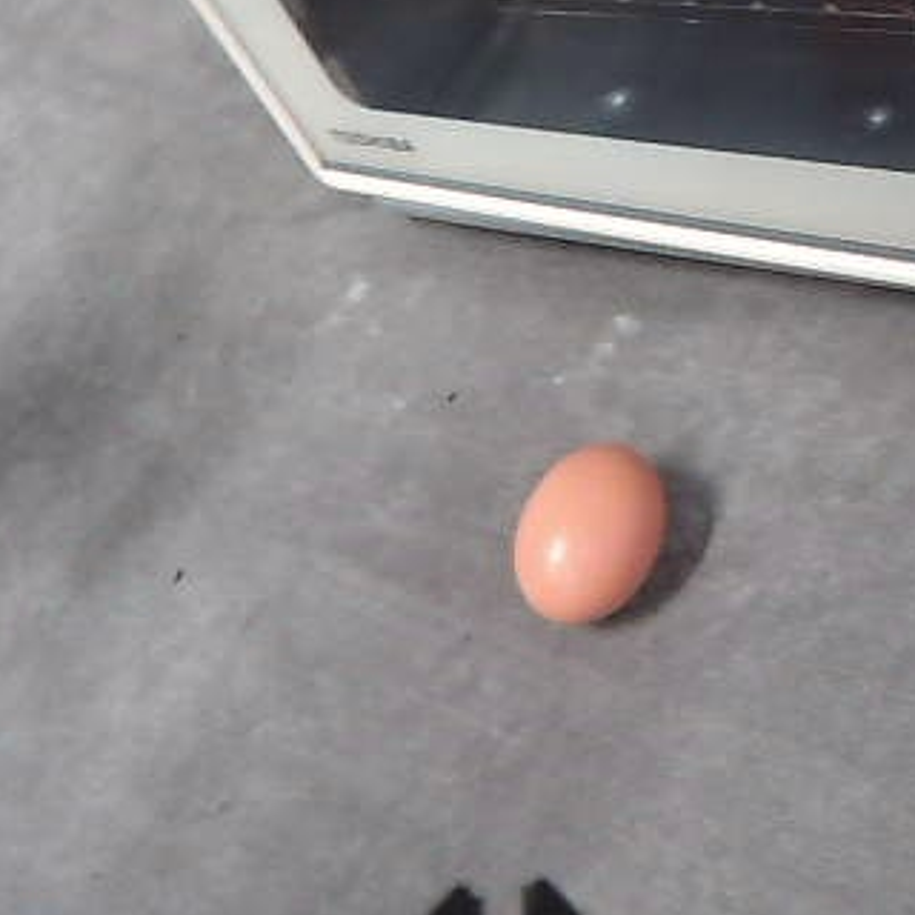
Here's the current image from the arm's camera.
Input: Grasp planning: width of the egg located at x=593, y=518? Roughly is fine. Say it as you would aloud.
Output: four centimetres
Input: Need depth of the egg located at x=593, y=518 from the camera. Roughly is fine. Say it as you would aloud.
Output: thirty-eight centimetres
